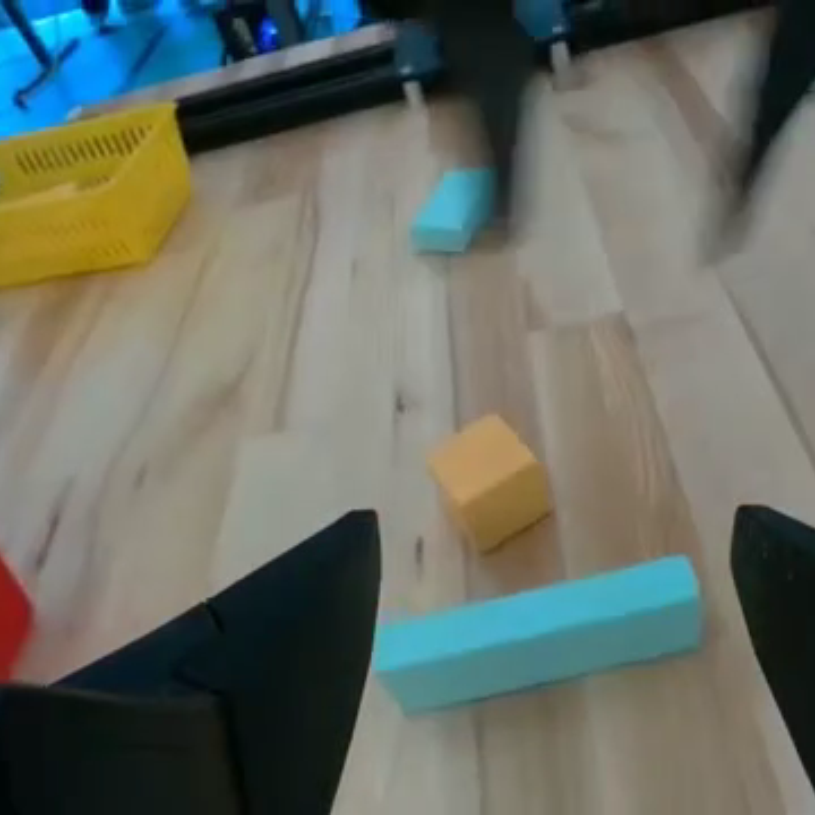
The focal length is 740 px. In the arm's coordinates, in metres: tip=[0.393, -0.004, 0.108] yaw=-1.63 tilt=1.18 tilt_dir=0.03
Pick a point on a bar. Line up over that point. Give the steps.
Bar: pixel (535, 630)
Where the gripper would land: below the image
Error right in the image ≈ -0.017 m
Error up in the image ≈ 0.039 m
Image right, in the arm's axes = (cos(yaw), sin(yaw)) = (cos(-1.63), sin(-1.63)) = (-0.059, -0.998)
Image up, in the arm's axes = (-sin(yaw), cos(yaw)) = (0.998, -0.059)
Move = error right × image right + error up × image up = -0.017 × (-0.059, -0.998) + 0.039 × (0.998, -0.059) = (0.040, 0.015) m
New position = tip + move = (0.393, -0.004) + (0.040, 0.015) = (0.433, 0.011) m
Length of the move = √(0.040² + 0.015²) = 0.043 m
Lined up to begin with (within 0.02 m)? 0.043 ≥ 0.02, so no
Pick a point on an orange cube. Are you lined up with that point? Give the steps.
Orange cube: pixel (490, 478)
Where the gripper would land: below the image
Error right in the image ≈ -0.030 m
Error up in the image ≈ 0.093 m
Image right, in the arm's axes = (cos(yaw), sin(yaw)) = (cos(-1.63), sin(-1.63)) = (-0.059, -0.998)
Image up, in the arm's axes = (-sin(yaw), cos(yaw)) = (0.998, -0.059)
Move = error right × image right + error up × image up = -0.030 × (-0.059, -0.998) + 0.093 × (0.998, -0.059) = (0.095, 0.024) m
New position = tip + move = (0.393, -0.004) + (0.095, 0.024) = (0.488, 0.020) m
Length of the move = √(0.095² + 0.024²) = 0.098 m
Lined up (within 0.02 m)? 0.098 ≥ 0.02, so no
